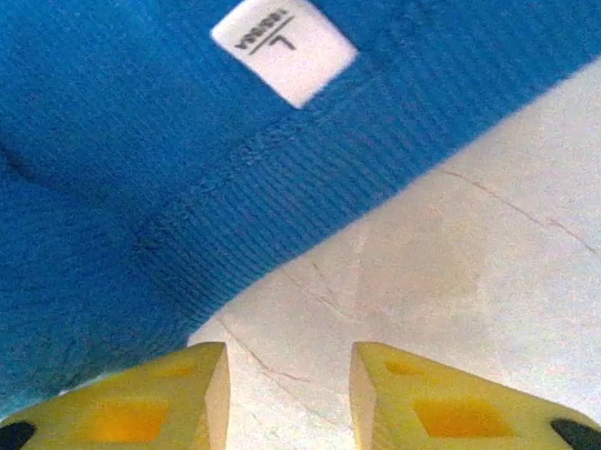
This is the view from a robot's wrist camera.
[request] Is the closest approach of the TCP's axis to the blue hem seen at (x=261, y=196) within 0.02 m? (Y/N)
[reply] N
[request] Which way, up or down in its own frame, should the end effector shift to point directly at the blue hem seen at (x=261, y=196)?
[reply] up
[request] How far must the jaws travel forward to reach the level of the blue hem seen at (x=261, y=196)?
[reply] 0.007 m
